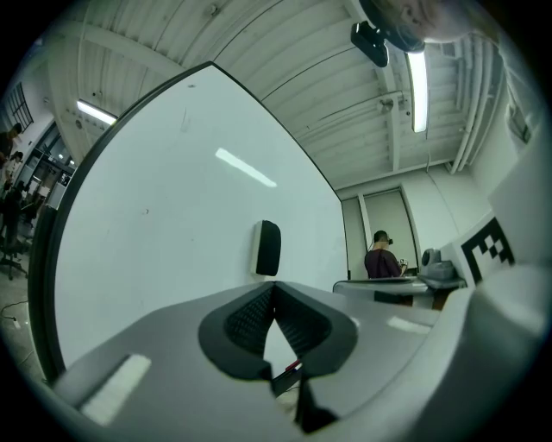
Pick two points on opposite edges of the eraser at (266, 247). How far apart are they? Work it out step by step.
Real size ~ 10.7 cm
Edge pixels: (263, 275), (269, 221)
Apparent size = sqrt((269 - 263)**2 + (275 - 221)**2) = 54 px
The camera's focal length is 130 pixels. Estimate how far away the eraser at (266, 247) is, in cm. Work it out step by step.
Distance = focal length * real size / apparent size = 130 * 10.7 / 54 = 25.8 cm
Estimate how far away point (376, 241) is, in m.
1.425
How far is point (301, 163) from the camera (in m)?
0.520
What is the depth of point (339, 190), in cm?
234.8
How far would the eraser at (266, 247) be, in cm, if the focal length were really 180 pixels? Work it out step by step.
Distance = focal length * real size / apparent size = 180 * 10.7 / 54 = 35.7 cm
